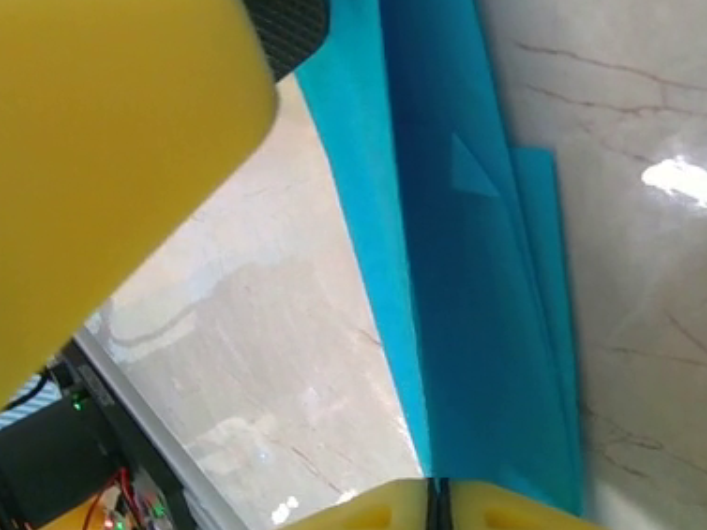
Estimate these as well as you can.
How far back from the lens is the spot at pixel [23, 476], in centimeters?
Somewhere near 42.3 centimeters.
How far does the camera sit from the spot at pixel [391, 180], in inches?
Its depth is about 3.8 inches.
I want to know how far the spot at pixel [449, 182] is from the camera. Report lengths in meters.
Depth: 0.088 meters.
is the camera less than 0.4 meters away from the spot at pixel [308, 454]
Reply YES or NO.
YES.
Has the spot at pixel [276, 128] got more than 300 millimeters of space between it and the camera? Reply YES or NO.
NO.
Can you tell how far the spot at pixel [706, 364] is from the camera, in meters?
I'd estimate 0.071 meters.
